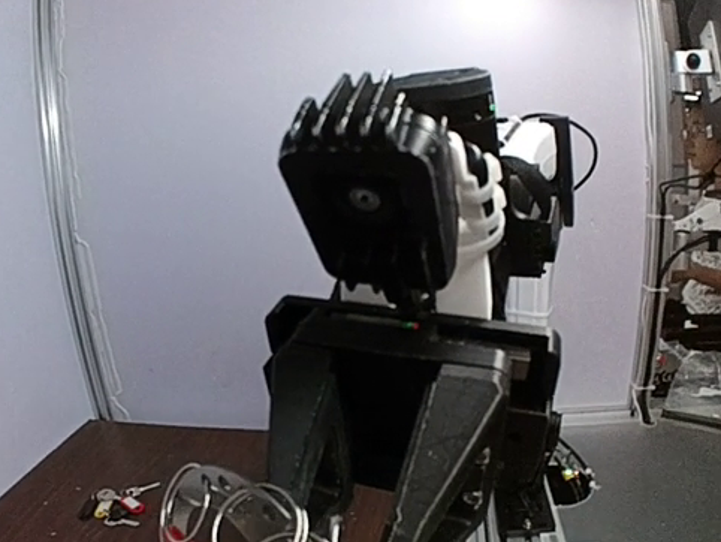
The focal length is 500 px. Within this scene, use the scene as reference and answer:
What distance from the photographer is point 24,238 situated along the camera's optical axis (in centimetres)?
75.1

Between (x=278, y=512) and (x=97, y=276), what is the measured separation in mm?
891

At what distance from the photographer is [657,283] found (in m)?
0.71

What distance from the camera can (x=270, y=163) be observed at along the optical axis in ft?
2.55

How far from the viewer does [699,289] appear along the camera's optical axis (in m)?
1.33

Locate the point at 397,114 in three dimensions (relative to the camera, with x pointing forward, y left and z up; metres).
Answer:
(0.096, -0.007, 0.031)

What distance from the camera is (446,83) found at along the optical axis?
0.18 m

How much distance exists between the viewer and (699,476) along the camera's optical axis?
557 mm

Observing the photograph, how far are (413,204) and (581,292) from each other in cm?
72.9

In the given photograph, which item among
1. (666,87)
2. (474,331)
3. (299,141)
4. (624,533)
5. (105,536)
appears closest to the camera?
(299,141)

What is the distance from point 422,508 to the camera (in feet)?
0.37

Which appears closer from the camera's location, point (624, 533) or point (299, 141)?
point (299, 141)

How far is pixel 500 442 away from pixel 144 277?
0.83m

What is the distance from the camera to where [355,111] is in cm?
9.9

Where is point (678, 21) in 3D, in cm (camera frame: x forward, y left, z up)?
(62.1, -49.7, 39.9)

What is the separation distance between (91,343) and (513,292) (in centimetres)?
79.1

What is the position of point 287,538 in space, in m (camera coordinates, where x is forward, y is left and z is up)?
(0.112, 0.018, -0.066)

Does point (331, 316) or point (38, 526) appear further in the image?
point (38, 526)

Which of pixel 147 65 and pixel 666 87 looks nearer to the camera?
pixel 666 87

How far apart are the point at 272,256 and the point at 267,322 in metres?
0.65

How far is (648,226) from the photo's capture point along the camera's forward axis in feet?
2.32

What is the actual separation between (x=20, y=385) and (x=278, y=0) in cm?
76.6

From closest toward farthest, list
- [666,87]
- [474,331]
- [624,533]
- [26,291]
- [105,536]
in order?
1. [474,331]
2. [624,533]
3. [105,536]
4. [666,87]
5. [26,291]
